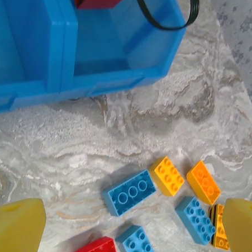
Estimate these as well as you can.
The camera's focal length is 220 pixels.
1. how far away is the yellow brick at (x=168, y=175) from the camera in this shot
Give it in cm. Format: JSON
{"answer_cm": 30.1}
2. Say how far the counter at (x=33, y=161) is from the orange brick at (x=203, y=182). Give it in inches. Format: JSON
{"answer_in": 9.6}
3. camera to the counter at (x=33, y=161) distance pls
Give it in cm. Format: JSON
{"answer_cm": 24.0}
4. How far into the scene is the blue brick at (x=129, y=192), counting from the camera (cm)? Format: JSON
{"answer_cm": 26.4}
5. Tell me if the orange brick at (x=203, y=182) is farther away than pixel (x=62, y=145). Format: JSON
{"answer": true}
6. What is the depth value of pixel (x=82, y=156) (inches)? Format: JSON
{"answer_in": 10.6}
